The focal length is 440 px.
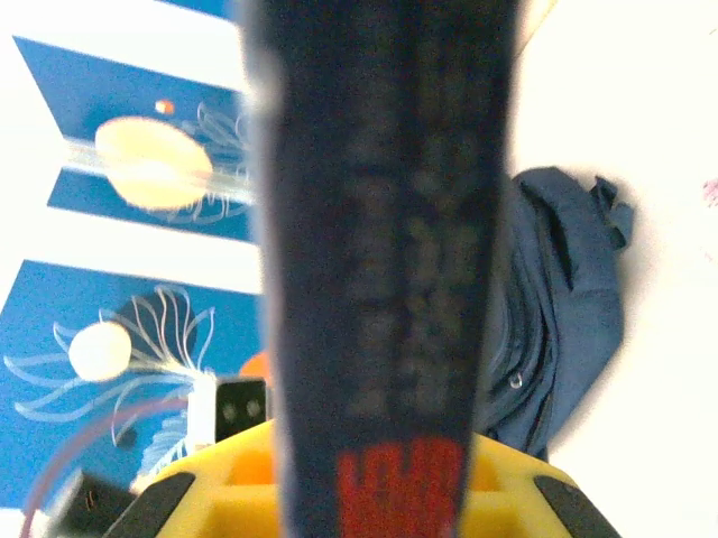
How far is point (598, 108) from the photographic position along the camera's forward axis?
0.45m

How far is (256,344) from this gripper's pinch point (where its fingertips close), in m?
0.80

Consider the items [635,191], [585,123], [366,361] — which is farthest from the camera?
[585,123]

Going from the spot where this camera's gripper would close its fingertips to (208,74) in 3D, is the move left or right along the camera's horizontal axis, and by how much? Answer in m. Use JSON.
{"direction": "left", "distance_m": 0.243}

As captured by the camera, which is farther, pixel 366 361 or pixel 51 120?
pixel 51 120

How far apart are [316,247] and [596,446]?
0.42 m

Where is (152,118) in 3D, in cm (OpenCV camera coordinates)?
(-37.8, -27.9, 80.8)

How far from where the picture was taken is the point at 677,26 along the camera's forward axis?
0.37m

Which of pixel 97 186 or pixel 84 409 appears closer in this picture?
pixel 84 409

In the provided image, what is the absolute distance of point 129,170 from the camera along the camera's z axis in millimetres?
918

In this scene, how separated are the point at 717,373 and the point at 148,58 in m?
0.80

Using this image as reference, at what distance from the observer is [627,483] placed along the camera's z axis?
34.0 cm

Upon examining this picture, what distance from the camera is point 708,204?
31.6cm

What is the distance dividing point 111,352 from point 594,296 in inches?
30.81

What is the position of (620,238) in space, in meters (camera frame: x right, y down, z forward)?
(0.226, -0.026, 0.374)

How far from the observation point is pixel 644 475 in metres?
0.33

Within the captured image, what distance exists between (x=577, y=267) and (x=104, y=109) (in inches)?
32.43

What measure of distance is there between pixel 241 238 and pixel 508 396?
2.234 feet

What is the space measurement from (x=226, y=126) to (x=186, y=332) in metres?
0.40

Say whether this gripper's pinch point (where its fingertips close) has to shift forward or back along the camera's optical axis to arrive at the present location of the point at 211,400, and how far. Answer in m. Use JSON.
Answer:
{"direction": "forward", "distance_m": 0.178}

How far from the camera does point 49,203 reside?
0.86 metres

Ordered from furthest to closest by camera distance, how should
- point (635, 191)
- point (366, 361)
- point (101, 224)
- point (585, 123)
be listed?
point (101, 224) → point (585, 123) → point (635, 191) → point (366, 361)

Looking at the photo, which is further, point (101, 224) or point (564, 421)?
point (101, 224)

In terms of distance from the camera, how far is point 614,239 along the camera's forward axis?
372mm

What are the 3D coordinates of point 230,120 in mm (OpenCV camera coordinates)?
(-232, -273, 808)

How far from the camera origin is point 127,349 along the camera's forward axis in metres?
0.80

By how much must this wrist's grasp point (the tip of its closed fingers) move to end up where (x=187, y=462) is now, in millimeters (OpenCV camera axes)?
(-27, -4, -26)
